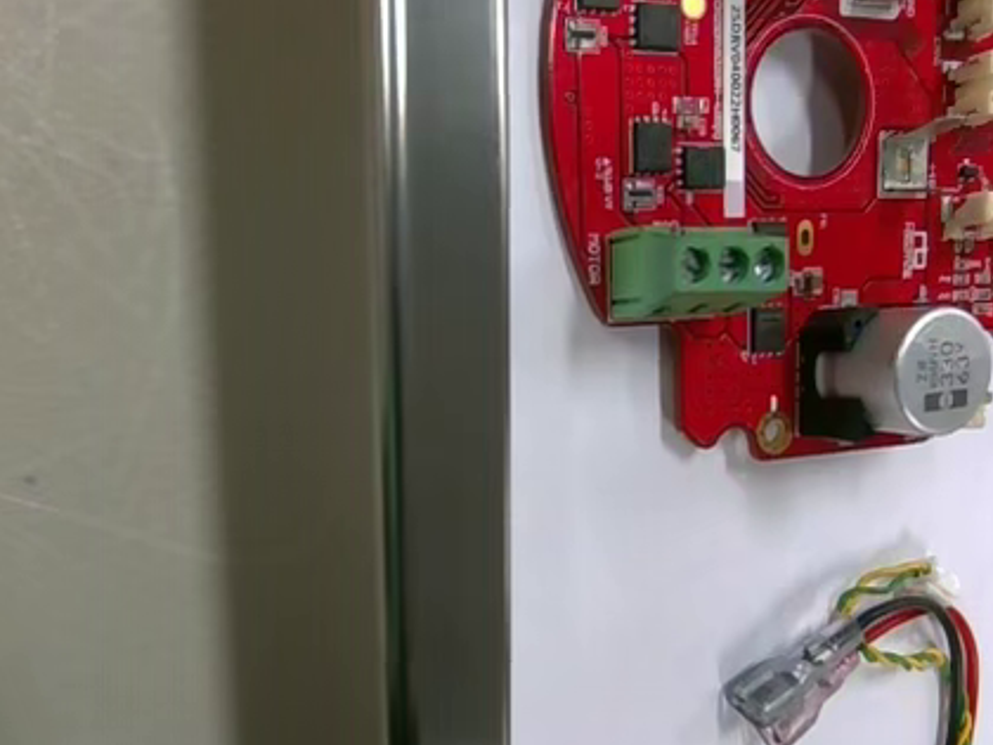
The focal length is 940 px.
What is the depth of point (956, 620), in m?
0.161
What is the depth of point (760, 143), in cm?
11.8
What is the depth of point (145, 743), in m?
0.095
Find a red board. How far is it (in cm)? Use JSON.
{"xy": [859, 244], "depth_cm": 12.5}
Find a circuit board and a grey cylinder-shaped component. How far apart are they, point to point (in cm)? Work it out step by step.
Circuit board: pixel (658, 34), depth ≈ 11.0 cm
Grey cylinder-shaped component: pixel (909, 372), depth ≈ 11.1 cm
Gap across the image ≈ 5.0 cm
Depth gap = 11.1 − 11.0 = 0.1 cm
Straight-line distance = √(gap across the image² + depth gap²) = √(5.0² + 0.1²) = 5.0 cm
